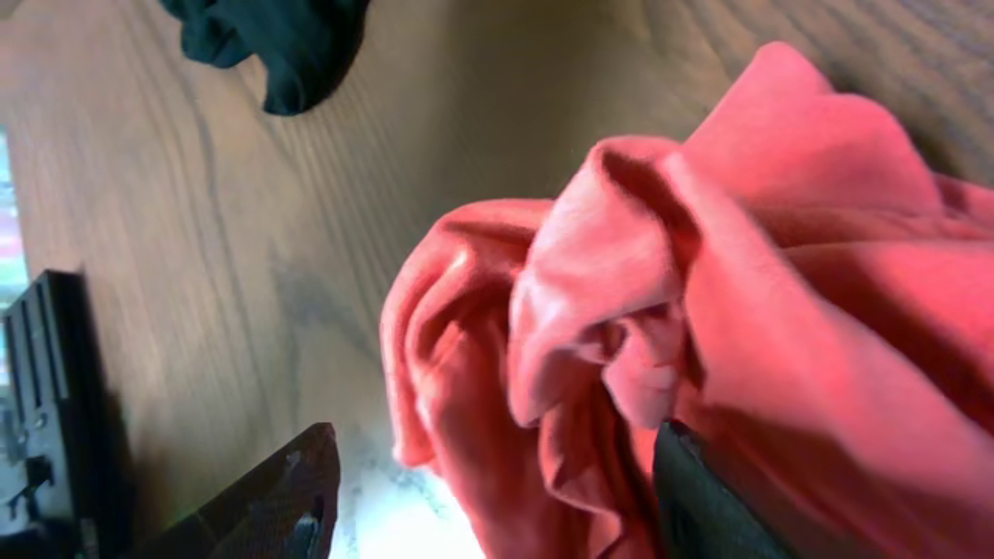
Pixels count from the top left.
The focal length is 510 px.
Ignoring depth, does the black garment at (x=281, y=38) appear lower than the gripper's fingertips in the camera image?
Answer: No.
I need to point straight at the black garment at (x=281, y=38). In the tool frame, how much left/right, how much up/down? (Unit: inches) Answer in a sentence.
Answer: Move 4.6in to the left and 3.0in up.
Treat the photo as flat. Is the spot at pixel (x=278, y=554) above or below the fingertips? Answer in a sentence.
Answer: The spot at pixel (x=278, y=554) appears below the fingertips in the photo.
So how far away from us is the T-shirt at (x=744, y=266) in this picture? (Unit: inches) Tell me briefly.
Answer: Depth: 3.3in.
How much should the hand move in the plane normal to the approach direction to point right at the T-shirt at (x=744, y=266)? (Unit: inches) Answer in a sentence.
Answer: Shift 1.7in to the right and 1.5in up.
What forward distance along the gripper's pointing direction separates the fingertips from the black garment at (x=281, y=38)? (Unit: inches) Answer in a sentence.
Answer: That'd be 9.0in.
